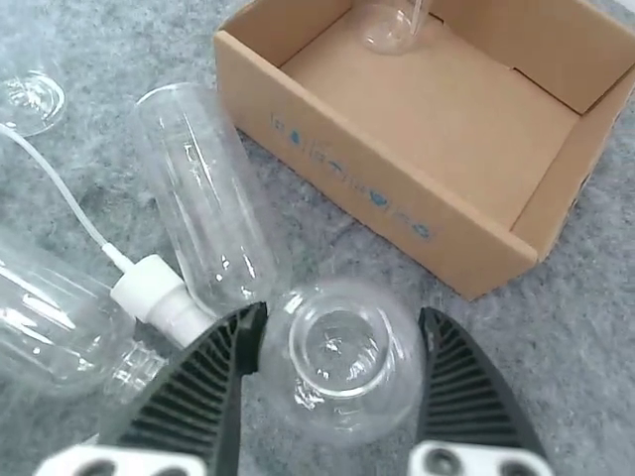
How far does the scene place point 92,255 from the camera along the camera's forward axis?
0.192 metres

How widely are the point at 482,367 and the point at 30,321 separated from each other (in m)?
0.169

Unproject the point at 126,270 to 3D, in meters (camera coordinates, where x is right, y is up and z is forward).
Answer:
(-0.082, -0.013, 0.183)

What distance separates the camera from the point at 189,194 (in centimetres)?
18.1

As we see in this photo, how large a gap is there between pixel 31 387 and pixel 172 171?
0.098 metres

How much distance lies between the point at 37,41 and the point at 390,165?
0.660 feet

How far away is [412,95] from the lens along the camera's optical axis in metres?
0.262

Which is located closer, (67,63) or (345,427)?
(345,427)

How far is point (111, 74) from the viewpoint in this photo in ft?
0.761

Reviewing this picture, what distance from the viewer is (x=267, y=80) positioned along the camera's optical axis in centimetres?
18.0

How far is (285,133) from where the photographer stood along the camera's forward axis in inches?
7.87

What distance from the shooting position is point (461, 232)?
0.563 ft

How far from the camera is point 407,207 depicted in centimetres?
18.3

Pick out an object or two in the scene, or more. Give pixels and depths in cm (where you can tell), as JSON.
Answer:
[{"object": "cardboard box", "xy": [397, 212], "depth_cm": 19.0}, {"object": "clear open-necked bottle", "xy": [342, 362]}]

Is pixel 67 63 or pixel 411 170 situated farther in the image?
pixel 67 63

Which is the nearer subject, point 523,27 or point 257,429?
point 257,429

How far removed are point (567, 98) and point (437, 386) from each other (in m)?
0.239

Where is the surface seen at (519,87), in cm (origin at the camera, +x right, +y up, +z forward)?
(11.9, 9.4, 27.7)
